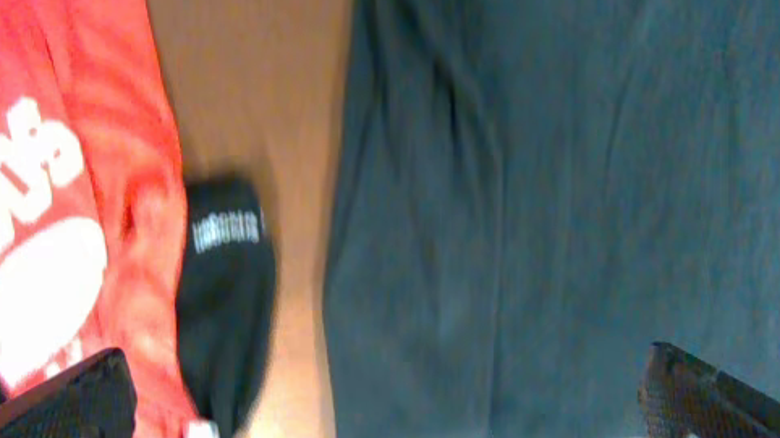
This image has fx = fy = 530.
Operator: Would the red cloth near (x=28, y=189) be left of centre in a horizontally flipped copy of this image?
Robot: no
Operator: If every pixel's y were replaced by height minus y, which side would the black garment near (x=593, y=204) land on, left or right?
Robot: right
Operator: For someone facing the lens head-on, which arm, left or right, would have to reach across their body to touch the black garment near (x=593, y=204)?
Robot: right
